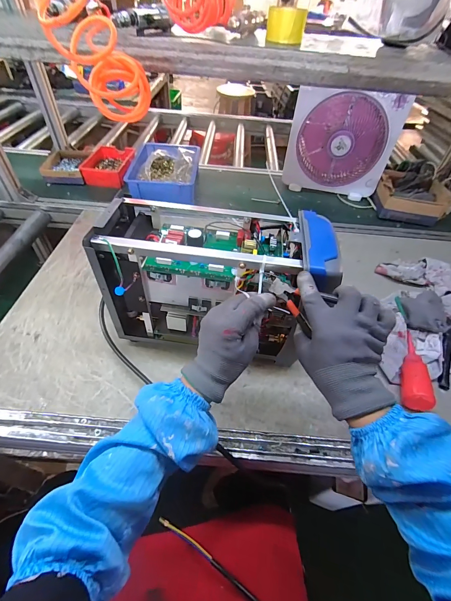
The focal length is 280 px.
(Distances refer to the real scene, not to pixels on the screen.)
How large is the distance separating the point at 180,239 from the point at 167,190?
0.479m

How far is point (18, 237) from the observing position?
82.3cm

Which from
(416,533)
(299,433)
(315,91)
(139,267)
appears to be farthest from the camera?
(315,91)

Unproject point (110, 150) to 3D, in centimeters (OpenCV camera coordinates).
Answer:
(-44.5, -58.3, 110.4)

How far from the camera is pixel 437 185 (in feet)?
3.315

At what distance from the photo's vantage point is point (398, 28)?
20.84 inches

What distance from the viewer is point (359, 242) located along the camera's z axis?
2.916 ft

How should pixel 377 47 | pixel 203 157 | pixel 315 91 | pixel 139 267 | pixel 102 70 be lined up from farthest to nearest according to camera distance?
pixel 203 157 → pixel 315 91 → pixel 377 47 → pixel 102 70 → pixel 139 267

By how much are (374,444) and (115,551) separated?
0.263 metres

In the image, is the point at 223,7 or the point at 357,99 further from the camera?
the point at 357,99

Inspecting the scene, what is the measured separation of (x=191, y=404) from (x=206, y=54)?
731 millimetres

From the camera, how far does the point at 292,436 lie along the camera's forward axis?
0.479m

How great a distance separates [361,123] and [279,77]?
41.0 centimetres

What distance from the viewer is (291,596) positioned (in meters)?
0.495

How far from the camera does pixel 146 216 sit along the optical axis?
1.648ft

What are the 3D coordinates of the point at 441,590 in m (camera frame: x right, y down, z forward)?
(0.182, 0.243, 0.239)

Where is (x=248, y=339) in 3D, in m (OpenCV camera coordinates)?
(0.027, 0.046, 0.341)

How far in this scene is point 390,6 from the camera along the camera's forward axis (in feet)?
1.712

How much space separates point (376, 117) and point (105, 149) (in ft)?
3.137

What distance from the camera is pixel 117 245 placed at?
403mm

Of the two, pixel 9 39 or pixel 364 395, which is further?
pixel 9 39

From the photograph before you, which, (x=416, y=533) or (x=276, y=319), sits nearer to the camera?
(x=416, y=533)

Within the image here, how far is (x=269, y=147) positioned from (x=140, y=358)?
50.15 inches
